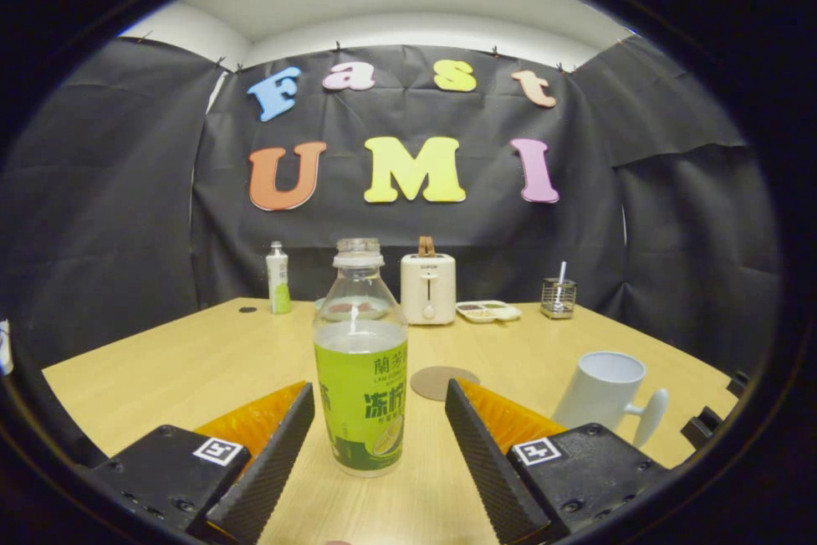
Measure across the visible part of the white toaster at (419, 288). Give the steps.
True span ≈ 11.6 cm
Edge pixels: (400, 289), (455, 288)
Span in the image = √((455 − 400)² + (289 − 288)²) = 55 px
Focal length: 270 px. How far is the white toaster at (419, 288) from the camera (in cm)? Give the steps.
Depth = focal length × true span ÷ span in the image = 270 × 11.6 ÷ 55 = 56.9 cm
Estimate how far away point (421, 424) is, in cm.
23.7
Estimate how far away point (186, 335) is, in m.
0.46
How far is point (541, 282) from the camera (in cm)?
78.3
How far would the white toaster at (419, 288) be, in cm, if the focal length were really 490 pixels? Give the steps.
Depth = focal length × true span ÷ span in the image = 490 × 11.6 ÷ 55 = 103.3 cm
